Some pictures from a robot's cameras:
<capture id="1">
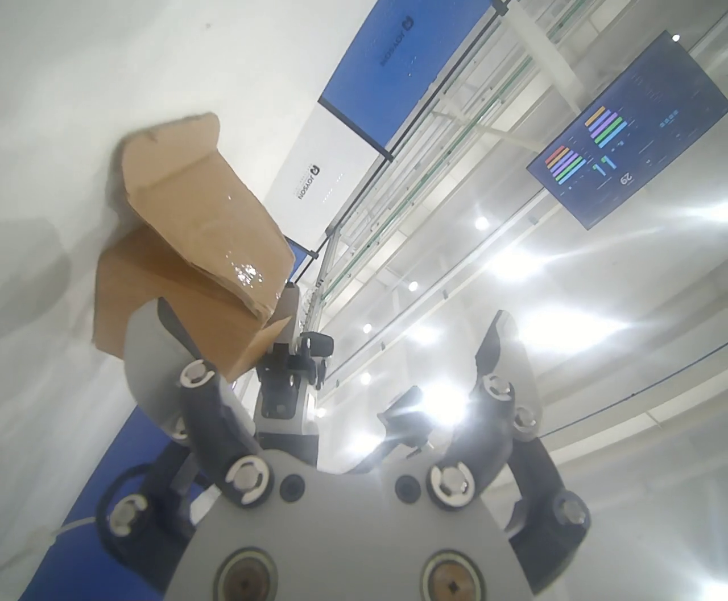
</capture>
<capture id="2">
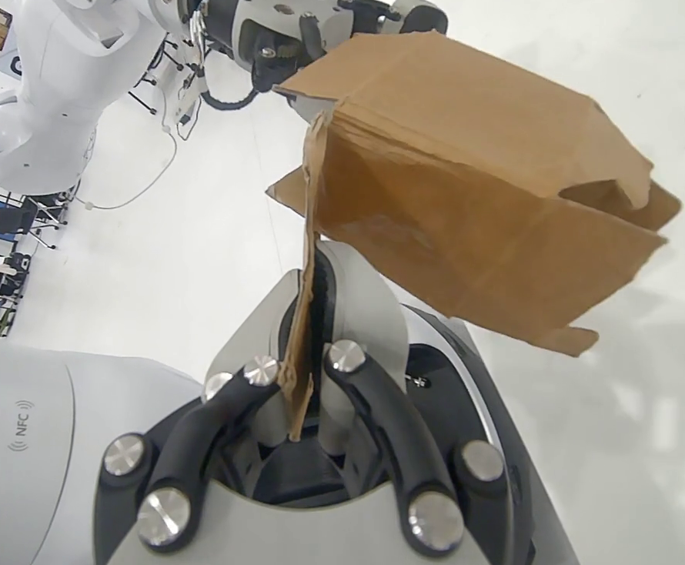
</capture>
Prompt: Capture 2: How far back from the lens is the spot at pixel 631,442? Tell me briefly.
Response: Looks like 25cm.

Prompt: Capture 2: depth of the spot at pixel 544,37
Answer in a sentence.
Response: It's about 34cm away.

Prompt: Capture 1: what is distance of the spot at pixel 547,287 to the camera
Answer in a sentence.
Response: The depth is 398cm.

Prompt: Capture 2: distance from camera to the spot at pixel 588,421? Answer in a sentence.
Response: The spot at pixel 588,421 sits about 26cm away.

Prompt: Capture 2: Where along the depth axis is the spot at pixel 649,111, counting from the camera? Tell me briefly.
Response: Roughly 28cm.

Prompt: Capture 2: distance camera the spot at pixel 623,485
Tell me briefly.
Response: Close to 24cm.

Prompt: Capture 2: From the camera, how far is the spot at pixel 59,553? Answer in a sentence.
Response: The camera is 26cm from the spot at pixel 59,553.

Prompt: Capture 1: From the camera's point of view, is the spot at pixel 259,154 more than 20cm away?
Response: yes

